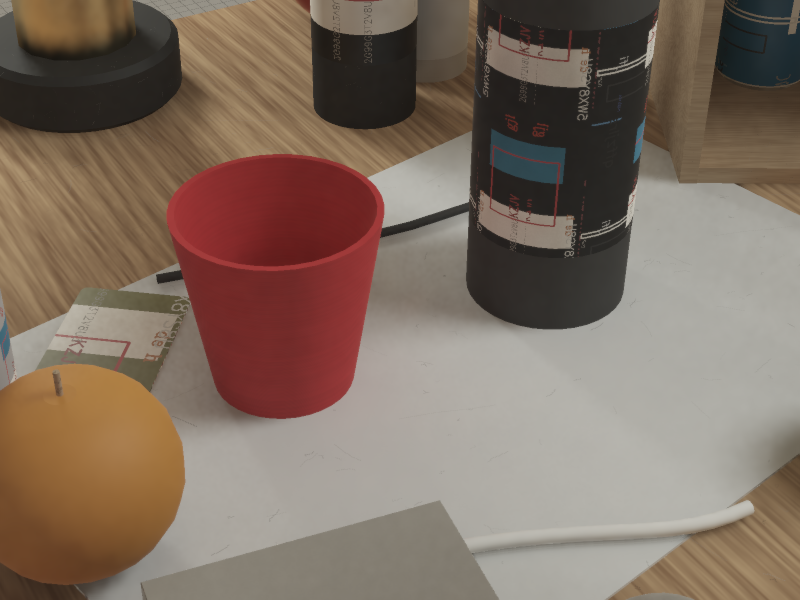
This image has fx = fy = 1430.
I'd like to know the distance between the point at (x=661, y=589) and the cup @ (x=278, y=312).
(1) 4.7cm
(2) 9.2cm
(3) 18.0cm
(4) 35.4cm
(3)

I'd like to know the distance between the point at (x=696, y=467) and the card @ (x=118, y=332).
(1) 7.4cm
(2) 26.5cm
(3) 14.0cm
(2)

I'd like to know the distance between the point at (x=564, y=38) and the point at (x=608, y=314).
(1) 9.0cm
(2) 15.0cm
(2)

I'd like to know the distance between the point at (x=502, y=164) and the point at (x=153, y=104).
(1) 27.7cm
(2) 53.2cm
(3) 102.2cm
(1)

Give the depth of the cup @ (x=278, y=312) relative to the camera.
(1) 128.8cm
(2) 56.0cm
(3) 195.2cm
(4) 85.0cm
(2)

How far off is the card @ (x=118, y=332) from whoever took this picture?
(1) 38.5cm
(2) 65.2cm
(2)

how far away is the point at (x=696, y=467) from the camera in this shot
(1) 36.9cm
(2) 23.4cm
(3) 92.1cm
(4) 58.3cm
(4)

